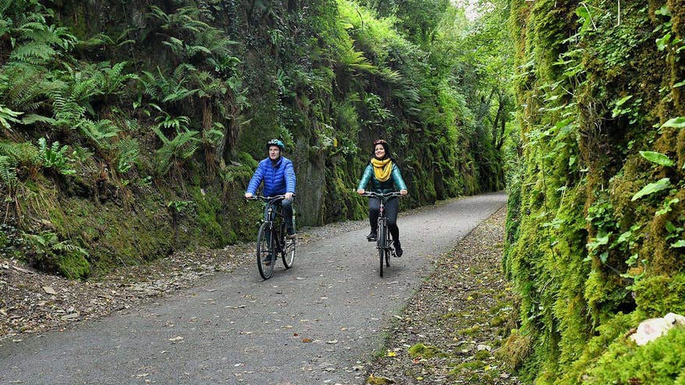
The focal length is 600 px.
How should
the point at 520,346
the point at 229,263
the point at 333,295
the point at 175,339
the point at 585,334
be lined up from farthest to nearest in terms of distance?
the point at 229,263 > the point at 333,295 > the point at 175,339 > the point at 520,346 > the point at 585,334

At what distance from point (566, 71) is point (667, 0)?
958mm

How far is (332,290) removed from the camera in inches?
354

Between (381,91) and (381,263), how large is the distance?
58.9 ft

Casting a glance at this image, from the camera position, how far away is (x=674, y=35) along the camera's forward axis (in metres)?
2.94

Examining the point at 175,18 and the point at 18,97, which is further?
the point at 175,18

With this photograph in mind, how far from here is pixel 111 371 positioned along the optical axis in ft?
18.7

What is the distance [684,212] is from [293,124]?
1548 cm

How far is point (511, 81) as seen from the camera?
19.5 ft

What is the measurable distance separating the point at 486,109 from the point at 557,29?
126ft

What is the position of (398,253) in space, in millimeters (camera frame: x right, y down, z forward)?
(1001, 1078, 10570)

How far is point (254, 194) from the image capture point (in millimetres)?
10258

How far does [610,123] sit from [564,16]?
1296 mm

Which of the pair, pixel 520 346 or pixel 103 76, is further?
pixel 103 76

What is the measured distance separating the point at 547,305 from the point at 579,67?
1845mm

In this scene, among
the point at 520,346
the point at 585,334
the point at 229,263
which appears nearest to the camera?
the point at 585,334

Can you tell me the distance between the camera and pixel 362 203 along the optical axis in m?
23.0

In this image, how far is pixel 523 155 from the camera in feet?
21.6

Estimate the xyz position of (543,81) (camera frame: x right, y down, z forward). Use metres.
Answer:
(1.61, -0.89, 4.77)

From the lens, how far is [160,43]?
1365cm

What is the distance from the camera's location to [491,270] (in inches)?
408

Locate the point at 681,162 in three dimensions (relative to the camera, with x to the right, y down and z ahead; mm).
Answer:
(1642, -146, 2863)

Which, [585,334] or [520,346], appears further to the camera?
[520,346]
